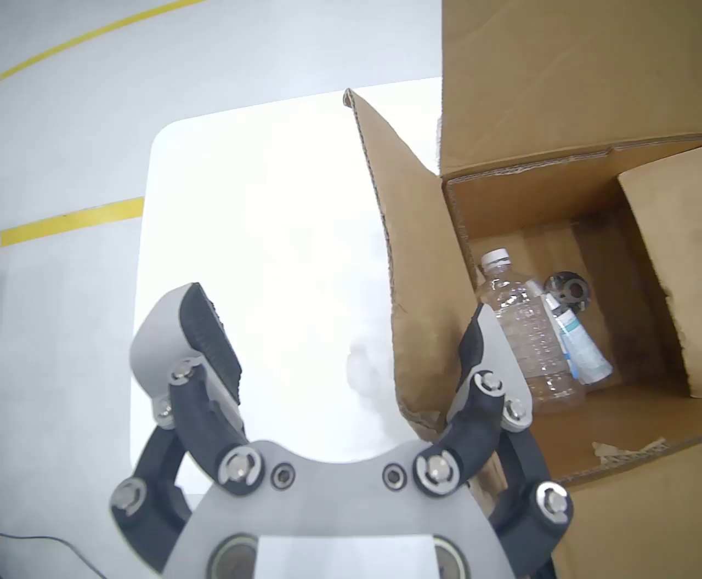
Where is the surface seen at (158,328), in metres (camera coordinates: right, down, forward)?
(-0.056, 0.011, 0.079)

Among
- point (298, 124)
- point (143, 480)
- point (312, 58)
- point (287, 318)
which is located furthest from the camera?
point (312, 58)

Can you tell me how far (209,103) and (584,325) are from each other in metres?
1.630

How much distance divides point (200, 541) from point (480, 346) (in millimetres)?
94

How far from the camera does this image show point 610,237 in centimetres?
33.8

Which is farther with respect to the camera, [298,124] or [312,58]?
[312,58]

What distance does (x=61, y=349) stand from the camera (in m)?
1.031

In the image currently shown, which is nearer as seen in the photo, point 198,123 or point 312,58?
point 198,123

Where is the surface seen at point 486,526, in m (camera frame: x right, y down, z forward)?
(0.029, 0.047, 0.049)

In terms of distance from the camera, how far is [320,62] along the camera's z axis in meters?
1.231

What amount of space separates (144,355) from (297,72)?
1.590 m

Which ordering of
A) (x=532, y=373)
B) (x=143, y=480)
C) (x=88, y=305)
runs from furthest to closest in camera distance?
(x=88, y=305), (x=532, y=373), (x=143, y=480)

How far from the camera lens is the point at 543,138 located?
20.1cm

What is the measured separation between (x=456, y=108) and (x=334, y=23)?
5.552ft

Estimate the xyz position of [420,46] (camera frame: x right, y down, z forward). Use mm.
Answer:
(389, -1201, 1211)

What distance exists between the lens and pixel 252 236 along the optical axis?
1.281ft

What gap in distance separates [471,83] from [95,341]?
56.42 inches

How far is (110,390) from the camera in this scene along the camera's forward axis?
3.213 feet

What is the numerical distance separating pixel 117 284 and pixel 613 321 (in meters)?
1.500

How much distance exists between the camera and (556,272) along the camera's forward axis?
338 millimetres

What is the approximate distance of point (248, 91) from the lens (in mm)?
1224

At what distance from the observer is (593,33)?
150 millimetres
